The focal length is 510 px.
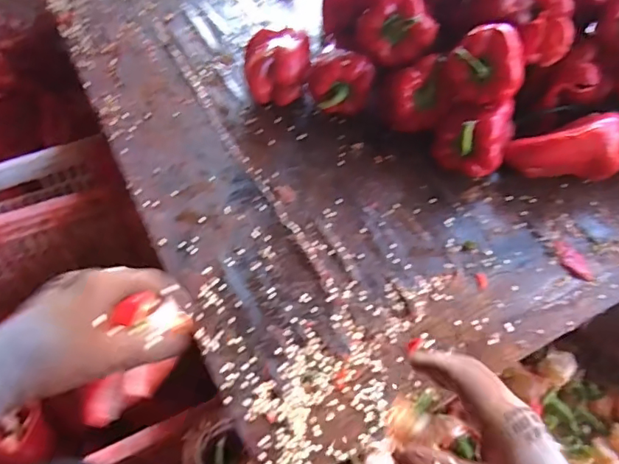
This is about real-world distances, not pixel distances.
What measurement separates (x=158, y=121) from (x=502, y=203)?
1.467 ft

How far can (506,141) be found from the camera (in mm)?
584

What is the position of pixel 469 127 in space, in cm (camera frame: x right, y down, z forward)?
(17.9, -11.8, 57.2)

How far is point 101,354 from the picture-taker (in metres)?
0.328

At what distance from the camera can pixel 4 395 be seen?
0.956ft

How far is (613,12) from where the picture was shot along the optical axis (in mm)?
612

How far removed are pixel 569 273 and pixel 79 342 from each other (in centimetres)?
48.8

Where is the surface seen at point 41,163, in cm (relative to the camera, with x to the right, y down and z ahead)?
(-38.8, -9.9, 72.9)

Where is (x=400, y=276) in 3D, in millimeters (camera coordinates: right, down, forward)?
(96, 47, 541)

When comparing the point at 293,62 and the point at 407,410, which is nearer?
the point at 407,410

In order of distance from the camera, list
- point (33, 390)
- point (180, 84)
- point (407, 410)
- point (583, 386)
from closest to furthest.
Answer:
1. point (33, 390)
2. point (407, 410)
3. point (583, 386)
4. point (180, 84)

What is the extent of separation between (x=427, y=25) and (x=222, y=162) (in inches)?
11.59

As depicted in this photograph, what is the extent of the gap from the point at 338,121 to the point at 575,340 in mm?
402

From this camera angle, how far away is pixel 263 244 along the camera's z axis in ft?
1.847

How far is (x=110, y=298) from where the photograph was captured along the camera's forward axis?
33.9cm

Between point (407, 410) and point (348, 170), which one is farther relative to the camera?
point (348, 170)

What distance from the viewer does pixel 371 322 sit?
51.1 cm

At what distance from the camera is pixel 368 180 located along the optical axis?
620mm

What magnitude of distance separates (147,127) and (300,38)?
0.757 feet

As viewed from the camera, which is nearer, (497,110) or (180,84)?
(497,110)

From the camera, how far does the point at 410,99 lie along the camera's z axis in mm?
617

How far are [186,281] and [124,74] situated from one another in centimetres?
36.5

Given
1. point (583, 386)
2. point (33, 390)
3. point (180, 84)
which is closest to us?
point (33, 390)
